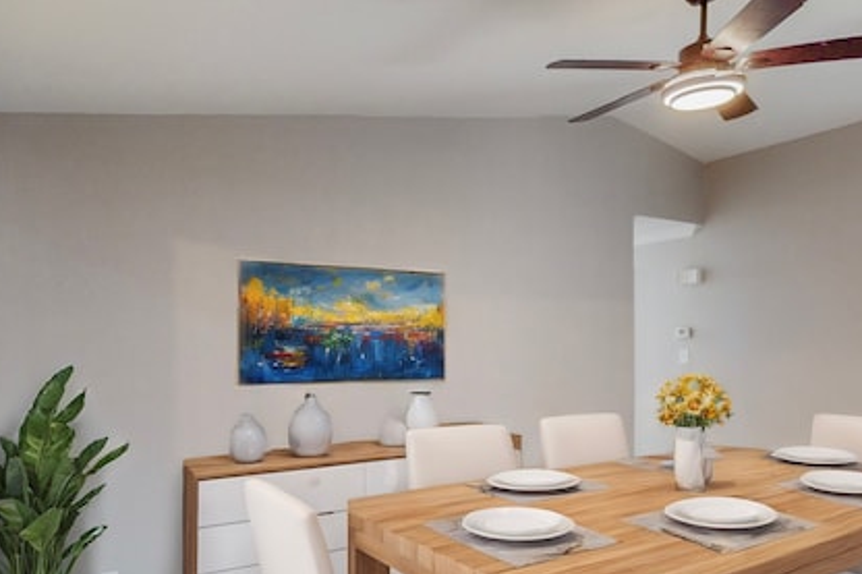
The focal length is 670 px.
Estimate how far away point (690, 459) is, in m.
2.135
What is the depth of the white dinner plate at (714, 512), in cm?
176.2
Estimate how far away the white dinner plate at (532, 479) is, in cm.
217.6
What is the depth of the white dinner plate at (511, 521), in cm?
168.7
